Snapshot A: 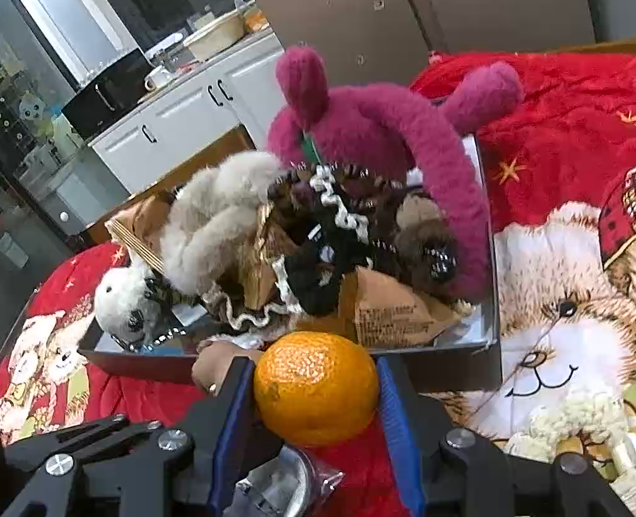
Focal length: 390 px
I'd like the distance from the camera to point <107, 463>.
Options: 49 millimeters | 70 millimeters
70 millimeters
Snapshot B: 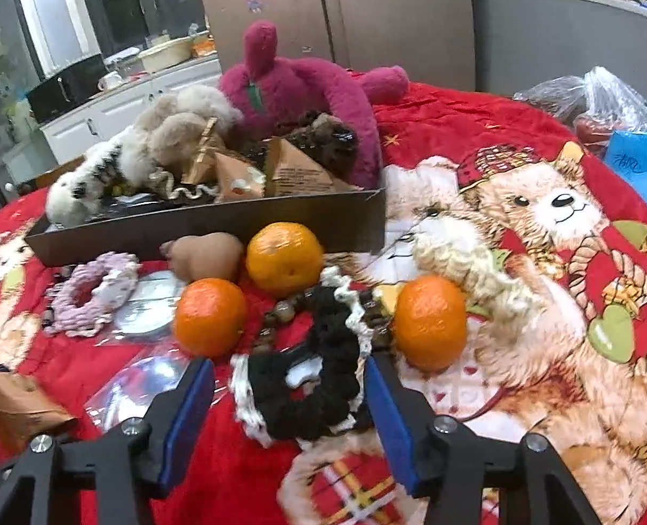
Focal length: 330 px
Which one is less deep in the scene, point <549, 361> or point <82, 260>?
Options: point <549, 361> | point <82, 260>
point <549, 361>
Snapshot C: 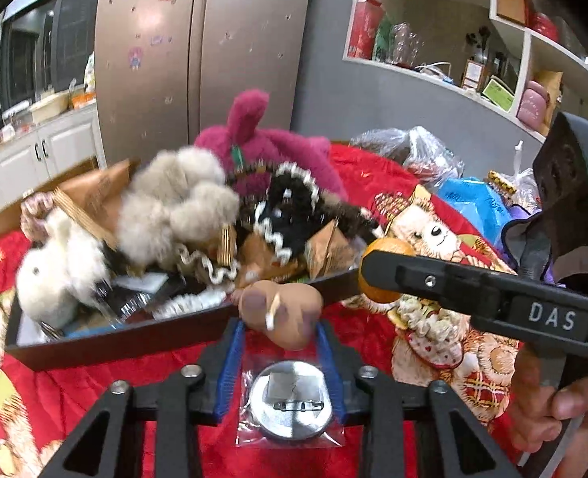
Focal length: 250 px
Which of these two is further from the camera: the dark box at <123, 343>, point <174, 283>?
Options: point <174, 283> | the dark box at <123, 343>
point <174, 283>
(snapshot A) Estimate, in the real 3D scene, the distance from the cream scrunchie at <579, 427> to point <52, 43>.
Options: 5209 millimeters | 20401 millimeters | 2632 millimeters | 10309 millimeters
2632 millimeters
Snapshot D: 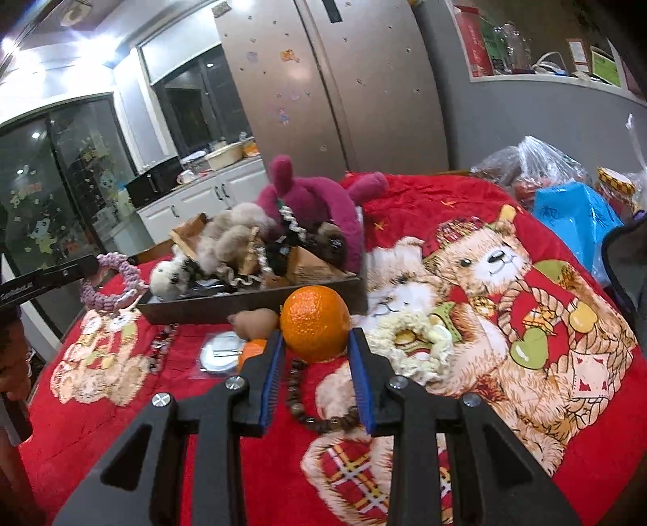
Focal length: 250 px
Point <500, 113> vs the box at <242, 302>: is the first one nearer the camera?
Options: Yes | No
No
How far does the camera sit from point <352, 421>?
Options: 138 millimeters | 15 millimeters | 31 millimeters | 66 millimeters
138 millimeters
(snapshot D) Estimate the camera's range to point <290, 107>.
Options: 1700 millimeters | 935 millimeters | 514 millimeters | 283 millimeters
935 millimeters
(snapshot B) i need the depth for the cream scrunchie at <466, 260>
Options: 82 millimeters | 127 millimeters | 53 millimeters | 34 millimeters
127 millimeters
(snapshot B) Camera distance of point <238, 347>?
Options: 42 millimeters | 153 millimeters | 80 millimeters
153 millimeters
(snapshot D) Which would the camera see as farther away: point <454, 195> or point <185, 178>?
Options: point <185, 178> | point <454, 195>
point <185, 178>
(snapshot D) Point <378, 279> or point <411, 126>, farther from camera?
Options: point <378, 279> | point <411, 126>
point <411, 126>
